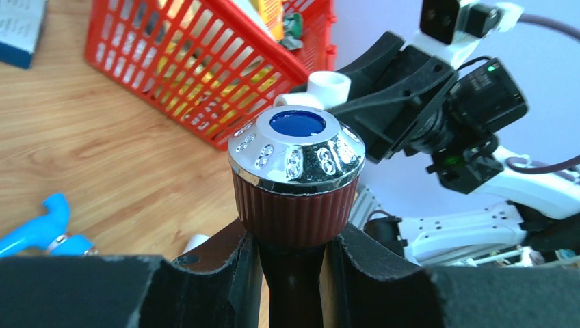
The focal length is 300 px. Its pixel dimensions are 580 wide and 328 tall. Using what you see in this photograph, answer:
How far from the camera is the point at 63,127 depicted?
370 millimetres

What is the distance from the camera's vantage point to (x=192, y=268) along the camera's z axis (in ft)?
0.22

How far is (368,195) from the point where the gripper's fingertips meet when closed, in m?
0.75

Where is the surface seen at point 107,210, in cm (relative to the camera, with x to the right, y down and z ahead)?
(-23.1, 5.4, 35.9)

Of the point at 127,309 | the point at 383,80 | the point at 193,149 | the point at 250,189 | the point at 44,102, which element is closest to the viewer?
the point at 127,309

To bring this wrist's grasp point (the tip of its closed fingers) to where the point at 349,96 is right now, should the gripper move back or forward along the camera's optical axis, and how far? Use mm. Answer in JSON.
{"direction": "forward", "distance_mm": 127}

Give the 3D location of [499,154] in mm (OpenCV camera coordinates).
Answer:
(265, -17, 380)

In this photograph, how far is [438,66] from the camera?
23.7 cm

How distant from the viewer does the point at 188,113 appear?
18.69 inches

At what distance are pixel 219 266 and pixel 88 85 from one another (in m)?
0.47

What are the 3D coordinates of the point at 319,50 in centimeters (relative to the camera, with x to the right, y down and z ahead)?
(4.1, -20.4, 51.5)

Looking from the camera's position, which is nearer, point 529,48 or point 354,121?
point 354,121

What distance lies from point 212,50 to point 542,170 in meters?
0.47

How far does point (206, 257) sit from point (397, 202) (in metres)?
0.86

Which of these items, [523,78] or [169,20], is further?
[523,78]

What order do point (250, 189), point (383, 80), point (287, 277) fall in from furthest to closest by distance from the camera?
point (383, 80), point (287, 277), point (250, 189)

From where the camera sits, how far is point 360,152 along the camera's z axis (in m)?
0.08

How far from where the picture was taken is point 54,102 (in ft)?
1.23

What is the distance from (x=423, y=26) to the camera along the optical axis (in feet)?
0.90

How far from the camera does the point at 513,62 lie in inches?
24.85

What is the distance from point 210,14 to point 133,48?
131mm

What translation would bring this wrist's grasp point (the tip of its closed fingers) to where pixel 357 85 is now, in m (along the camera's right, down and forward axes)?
(0.059, -0.093, 0.125)

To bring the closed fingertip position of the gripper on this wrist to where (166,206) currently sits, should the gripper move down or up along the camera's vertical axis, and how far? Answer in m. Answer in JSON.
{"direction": "down", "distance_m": 0.039}

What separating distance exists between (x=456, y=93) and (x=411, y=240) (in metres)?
0.30

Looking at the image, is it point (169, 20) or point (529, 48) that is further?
point (529, 48)

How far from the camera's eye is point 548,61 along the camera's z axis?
60.5 cm

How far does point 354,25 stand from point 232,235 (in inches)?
30.51
